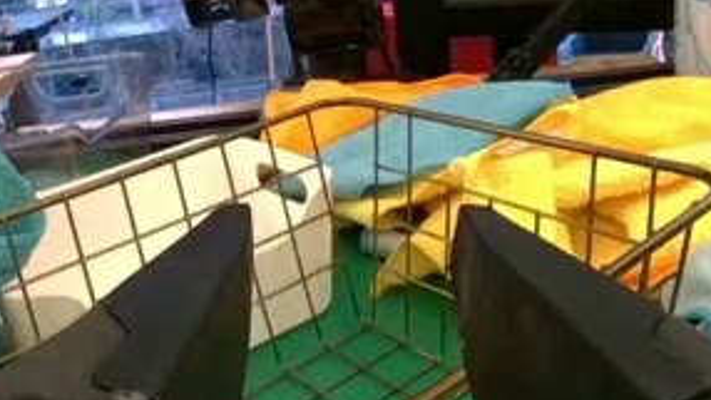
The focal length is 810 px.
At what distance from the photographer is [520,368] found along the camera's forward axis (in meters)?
0.090

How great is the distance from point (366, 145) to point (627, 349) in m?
0.474

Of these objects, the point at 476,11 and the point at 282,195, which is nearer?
the point at 282,195

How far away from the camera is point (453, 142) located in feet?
1.742

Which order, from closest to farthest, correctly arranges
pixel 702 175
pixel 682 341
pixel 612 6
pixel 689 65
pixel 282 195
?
1. pixel 682 341
2. pixel 702 175
3. pixel 282 195
4. pixel 689 65
5. pixel 612 6

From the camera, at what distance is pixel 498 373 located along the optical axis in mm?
99

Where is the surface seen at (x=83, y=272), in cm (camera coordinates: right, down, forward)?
(-13.2, 3.5, 38.1)

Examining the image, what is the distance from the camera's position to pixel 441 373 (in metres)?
0.421

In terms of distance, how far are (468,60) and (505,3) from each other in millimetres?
113

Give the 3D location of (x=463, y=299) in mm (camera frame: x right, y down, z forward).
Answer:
(14, 13, 114)

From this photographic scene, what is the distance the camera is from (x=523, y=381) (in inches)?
3.54

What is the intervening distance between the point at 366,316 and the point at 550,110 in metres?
0.187

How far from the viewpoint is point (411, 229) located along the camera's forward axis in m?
0.475

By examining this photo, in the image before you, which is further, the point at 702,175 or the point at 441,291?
the point at 441,291

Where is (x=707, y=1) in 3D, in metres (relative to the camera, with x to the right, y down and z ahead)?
(0.260, -0.150, 0.617)

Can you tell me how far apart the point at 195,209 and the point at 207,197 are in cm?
1.4

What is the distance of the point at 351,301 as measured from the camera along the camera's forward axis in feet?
1.605

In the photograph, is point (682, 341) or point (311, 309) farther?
point (311, 309)

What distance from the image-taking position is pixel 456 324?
0.459 m

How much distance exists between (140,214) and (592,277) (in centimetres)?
37.5

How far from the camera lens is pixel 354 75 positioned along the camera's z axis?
757 millimetres

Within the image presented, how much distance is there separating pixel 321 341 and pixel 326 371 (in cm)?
2.5

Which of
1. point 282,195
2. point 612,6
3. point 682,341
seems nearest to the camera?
point 682,341
